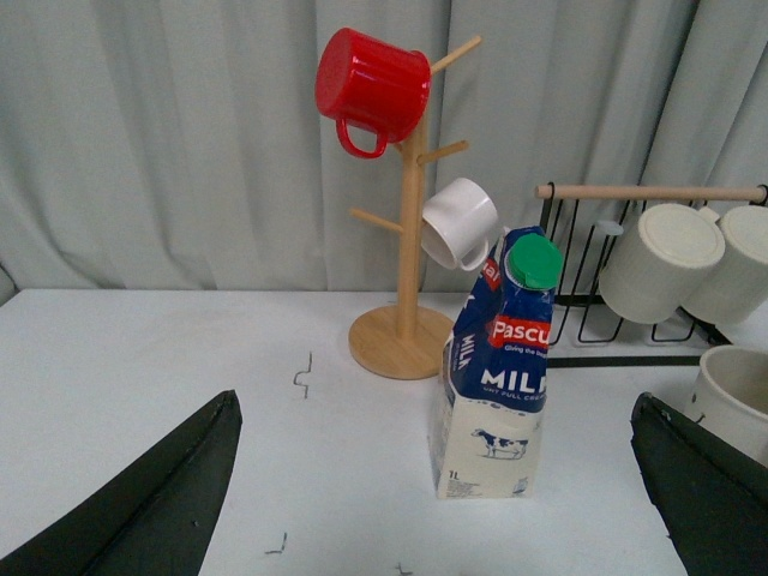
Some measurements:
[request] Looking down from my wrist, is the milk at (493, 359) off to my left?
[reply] no
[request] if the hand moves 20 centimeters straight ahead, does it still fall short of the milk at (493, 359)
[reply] no
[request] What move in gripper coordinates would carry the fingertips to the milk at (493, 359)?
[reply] 5.8 centimeters to the right; 10.9 centimeters down; 15.4 centimeters forward
